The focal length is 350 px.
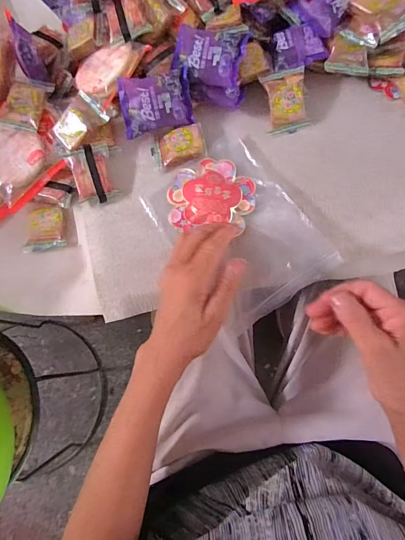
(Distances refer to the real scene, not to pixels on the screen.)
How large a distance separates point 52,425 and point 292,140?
0.791 metres

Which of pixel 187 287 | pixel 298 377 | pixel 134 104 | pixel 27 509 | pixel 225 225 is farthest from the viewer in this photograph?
pixel 27 509

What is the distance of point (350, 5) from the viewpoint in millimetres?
372

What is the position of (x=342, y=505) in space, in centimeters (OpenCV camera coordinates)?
(13.3, 22.4, 33.1)

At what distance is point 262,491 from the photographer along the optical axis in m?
0.352

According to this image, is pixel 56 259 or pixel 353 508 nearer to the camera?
pixel 353 508

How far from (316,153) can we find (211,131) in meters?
0.127

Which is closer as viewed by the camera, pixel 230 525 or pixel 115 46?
pixel 230 525

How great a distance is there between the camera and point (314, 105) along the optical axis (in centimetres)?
42.3

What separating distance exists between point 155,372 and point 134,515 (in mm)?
136

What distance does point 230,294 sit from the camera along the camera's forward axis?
31.7 cm

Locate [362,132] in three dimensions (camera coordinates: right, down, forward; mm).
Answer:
(193, -165, 418)

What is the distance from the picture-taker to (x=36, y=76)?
42.3cm

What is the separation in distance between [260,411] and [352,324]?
20.3 centimetres

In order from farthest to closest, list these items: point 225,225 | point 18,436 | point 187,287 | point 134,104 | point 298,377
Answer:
point 18,436 → point 298,377 → point 134,104 → point 225,225 → point 187,287

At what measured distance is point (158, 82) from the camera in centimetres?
38.4

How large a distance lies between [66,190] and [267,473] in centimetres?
39.5

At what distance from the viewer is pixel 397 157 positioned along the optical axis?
40.9 cm

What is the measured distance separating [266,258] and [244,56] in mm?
233

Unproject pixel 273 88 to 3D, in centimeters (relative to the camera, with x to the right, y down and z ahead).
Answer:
(8.3, -21.0, 40.4)

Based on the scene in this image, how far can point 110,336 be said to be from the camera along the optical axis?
839 millimetres

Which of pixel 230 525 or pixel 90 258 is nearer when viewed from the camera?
pixel 230 525

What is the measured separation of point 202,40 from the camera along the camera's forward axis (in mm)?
386
